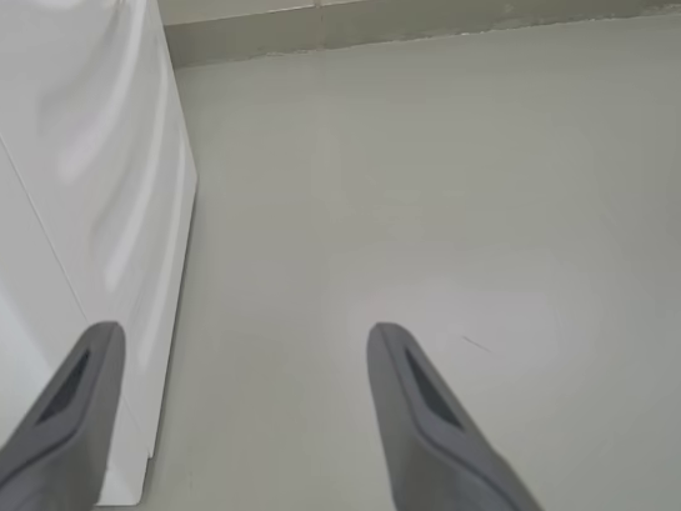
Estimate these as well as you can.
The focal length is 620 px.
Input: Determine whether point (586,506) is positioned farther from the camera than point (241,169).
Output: no
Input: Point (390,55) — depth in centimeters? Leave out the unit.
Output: 103.8
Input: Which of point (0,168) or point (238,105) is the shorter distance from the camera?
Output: point (0,168)
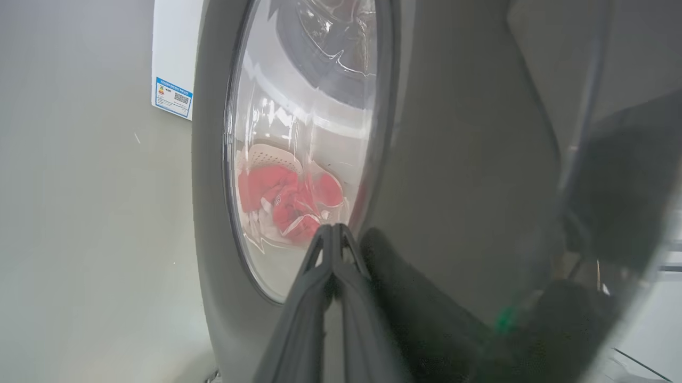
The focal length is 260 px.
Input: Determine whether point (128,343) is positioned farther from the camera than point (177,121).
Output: no
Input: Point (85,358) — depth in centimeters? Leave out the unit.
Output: 45.0
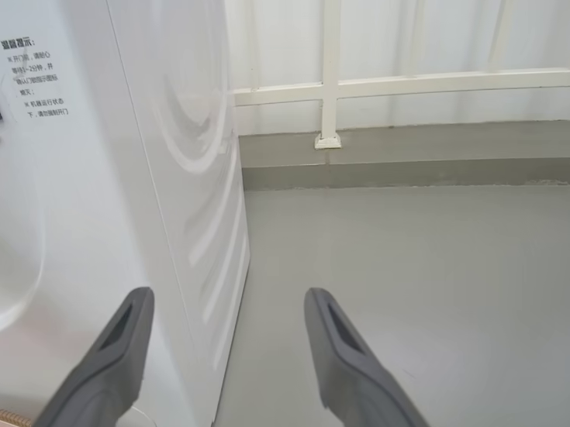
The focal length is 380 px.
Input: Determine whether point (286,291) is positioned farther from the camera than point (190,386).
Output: yes
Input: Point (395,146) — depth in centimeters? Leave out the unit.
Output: 118.4
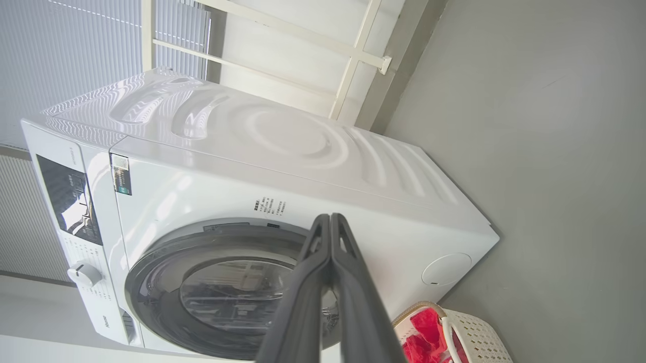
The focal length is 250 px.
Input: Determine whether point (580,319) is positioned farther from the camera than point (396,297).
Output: no
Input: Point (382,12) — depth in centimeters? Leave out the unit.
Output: 110.9
